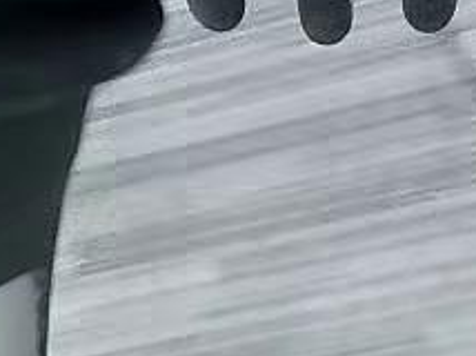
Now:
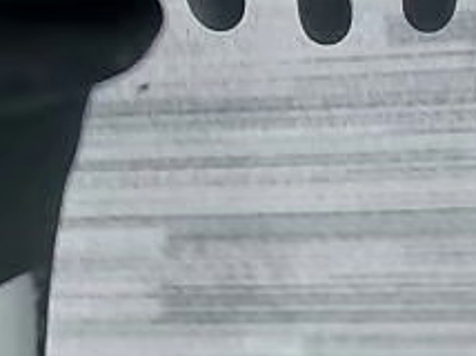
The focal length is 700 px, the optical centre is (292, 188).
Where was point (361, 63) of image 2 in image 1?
hidden
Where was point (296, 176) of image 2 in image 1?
[135, 137]
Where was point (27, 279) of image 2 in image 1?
on the gripper
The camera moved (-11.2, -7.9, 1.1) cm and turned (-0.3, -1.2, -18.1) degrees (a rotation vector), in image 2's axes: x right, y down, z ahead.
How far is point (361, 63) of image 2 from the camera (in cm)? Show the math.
In image 1: hidden, so can't triangulate
Depth by eye ~ 63.5 cm
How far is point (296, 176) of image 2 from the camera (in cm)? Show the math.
In image 1: (135, 137)
Lens distortion: small
With the camera's turn undone = (135, 137) rotated by (0.3, 1.2, 18.1) degrees = (174, 90)
Parallax in x = 174 - 296 = -122 px
Pixels from centre = 174 - 292 = -118 px
Depth = (focal length * move right - pixels from centre * move ahead) / parallax = (700 * (-11.2) - (-118) * 1.1) / (-122) = (-7840 - (-129.8)) / (-122) = -7710.2 / (-122) = 63.2 cm
